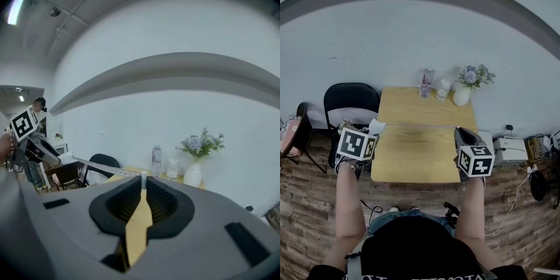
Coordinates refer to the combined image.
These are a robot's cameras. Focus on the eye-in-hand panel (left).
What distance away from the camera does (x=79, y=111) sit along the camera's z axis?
93.9 cm

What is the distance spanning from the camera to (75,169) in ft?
2.741

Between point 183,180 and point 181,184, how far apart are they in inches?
19.61

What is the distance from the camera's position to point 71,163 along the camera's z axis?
30.18 inches

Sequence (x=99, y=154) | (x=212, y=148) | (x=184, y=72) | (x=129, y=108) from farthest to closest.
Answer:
(x=99, y=154) → (x=129, y=108) → (x=184, y=72) → (x=212, y=148)

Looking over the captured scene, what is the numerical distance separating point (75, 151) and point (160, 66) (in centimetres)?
150.5

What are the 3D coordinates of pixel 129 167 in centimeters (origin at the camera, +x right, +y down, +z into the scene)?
(-8.9, 22.7, 66.1)

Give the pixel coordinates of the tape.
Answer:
(101,167)

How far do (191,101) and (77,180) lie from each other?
146.6cm

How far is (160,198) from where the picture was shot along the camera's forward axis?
7.7cm

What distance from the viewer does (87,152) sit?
0.953 meters

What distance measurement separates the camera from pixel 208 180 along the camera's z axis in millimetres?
431

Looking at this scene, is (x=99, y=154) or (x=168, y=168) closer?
(x=168, y=168)

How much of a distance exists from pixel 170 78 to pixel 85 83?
0.752 meters

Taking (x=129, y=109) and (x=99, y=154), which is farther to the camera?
(x=99, y=154)

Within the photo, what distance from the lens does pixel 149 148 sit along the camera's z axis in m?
0.590

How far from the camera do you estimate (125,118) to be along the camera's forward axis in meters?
0.639

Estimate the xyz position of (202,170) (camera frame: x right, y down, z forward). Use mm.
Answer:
(406, 206, 446)
